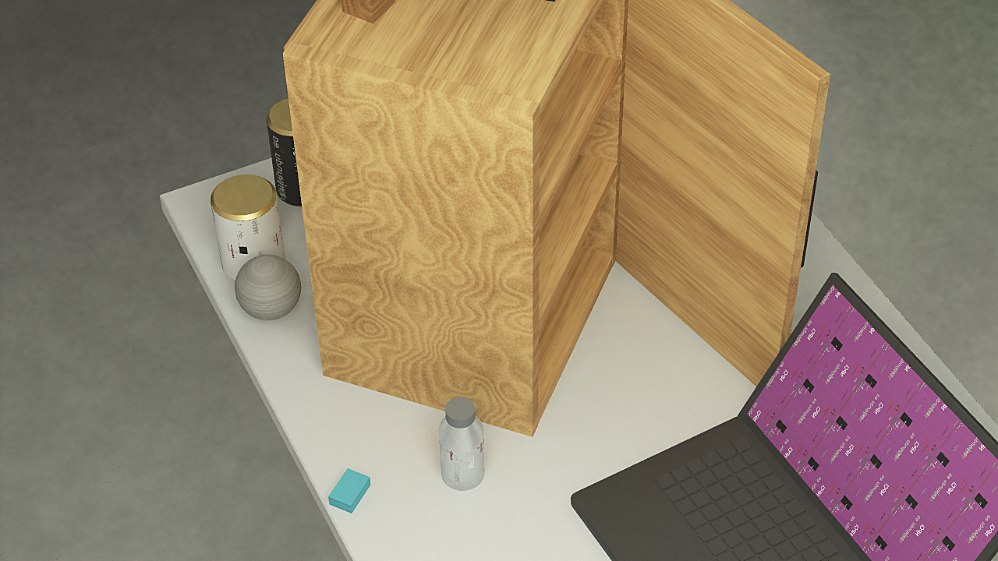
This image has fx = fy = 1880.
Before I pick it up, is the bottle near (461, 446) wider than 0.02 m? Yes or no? yes
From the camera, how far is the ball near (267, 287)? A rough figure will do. about 2.1 m
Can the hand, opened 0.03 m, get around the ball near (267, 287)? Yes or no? no
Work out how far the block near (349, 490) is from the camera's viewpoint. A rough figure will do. about 1.9 m
